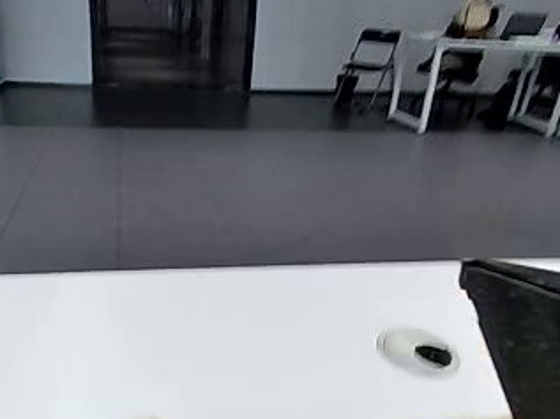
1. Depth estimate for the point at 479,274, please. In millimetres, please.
95 mm
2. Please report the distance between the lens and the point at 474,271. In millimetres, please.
97 mm
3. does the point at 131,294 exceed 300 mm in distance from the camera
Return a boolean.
True
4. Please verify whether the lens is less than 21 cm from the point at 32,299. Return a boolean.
False
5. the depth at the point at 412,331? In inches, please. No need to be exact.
19 in
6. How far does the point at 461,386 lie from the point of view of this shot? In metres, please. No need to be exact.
0.42 m
